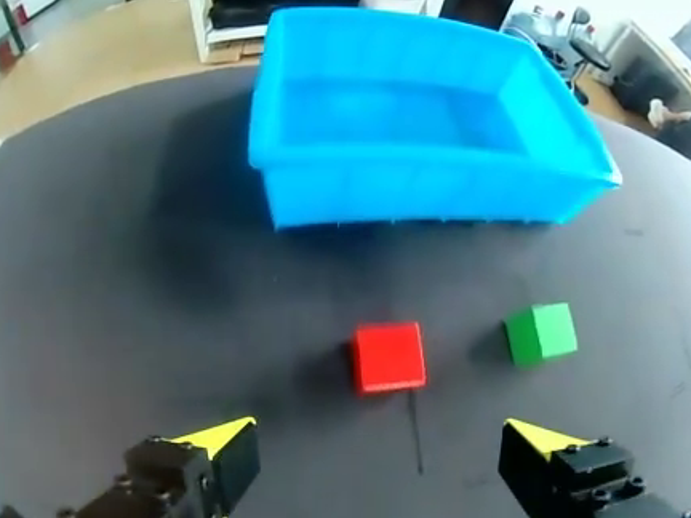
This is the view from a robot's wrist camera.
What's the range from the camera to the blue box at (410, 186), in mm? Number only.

176

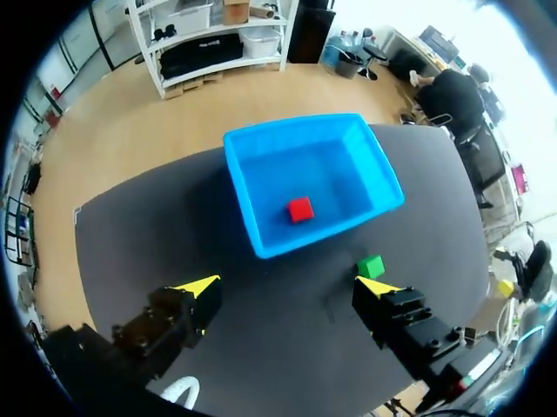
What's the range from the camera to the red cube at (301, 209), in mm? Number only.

246

